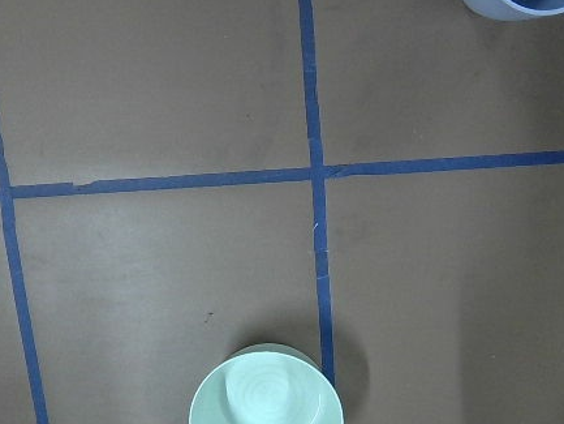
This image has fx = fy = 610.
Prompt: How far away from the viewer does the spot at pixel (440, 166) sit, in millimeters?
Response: Approximately 465 mm.

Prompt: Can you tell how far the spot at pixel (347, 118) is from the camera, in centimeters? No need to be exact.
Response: Approximately 46 cm.

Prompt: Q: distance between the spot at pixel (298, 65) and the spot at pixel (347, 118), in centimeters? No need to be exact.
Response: Approximately 5 cm.

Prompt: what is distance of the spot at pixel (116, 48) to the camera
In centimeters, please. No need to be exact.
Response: Approximately 46 cm.

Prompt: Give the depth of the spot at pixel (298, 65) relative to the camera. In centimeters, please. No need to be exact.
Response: Approximately 46 cm.

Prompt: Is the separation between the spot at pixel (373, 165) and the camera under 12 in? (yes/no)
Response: No.

